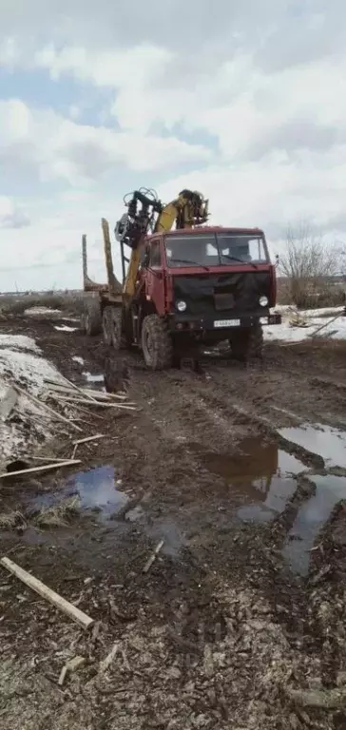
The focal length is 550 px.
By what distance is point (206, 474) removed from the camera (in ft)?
16.2

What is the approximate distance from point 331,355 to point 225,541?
9117 millimetres

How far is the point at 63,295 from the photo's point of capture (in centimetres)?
5012

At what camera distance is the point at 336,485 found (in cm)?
451

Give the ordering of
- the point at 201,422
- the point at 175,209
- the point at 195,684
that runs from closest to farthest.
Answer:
the point at 195,684 < the point at 201,422 < the point at 175,209

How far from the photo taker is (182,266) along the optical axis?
32.9ft

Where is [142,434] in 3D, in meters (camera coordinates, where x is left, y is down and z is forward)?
(0.36, 0.81, 6.40)

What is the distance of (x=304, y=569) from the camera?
3.20 metres

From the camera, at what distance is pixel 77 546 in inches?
145

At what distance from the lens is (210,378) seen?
9.51 meters

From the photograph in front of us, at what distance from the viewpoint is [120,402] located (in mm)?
8086

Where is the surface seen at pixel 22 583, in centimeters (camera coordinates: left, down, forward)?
(88, 128, 321)

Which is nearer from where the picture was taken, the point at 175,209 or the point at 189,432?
the point at 189,432

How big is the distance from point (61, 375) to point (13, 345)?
13.4 ft

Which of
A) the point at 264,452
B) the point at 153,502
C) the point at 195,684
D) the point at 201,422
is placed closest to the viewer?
the point at 195,684

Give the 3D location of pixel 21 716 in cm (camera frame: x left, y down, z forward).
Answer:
(60, 139, 218)

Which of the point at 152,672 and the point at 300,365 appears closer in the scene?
the point at 152,672

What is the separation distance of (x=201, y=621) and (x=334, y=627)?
2.11ft

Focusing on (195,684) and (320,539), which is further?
(320,539)

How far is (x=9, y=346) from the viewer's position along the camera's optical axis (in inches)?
493

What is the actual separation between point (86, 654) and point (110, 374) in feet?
27.7

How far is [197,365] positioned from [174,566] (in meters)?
7.73

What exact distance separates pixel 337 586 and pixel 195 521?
48.2 inches
